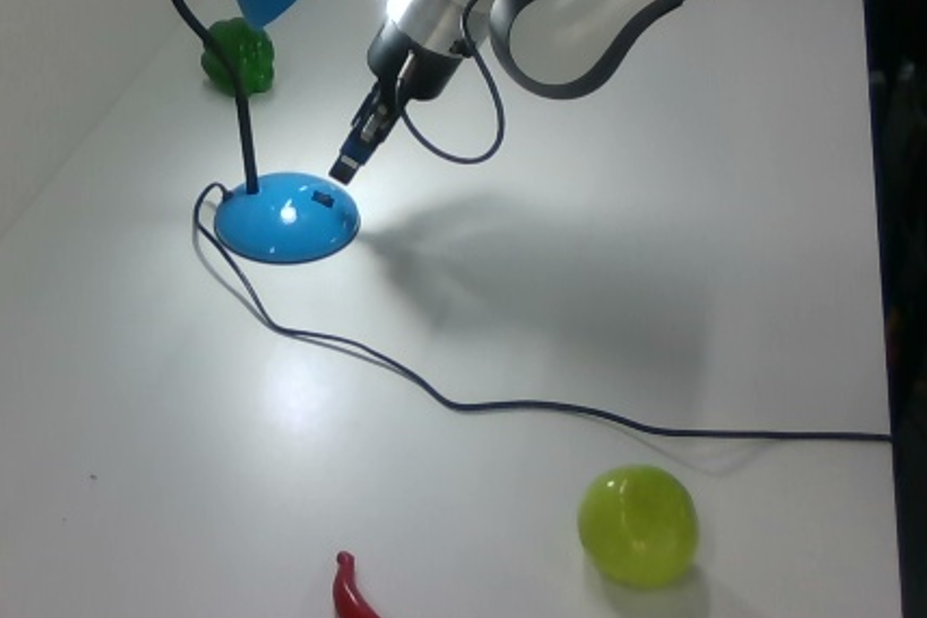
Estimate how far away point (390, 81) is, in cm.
110.5
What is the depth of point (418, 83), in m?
1.101
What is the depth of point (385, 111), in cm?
112.2
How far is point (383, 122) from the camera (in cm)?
112.5
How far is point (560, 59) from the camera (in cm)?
93.7
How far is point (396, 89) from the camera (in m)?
1.107
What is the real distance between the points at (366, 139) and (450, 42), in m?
0.111
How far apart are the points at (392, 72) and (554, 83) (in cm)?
18.3
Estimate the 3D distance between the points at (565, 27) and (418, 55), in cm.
19.6
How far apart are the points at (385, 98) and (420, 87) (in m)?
0.031
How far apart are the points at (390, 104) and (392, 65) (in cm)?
3.6
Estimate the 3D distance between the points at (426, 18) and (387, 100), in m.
0.087
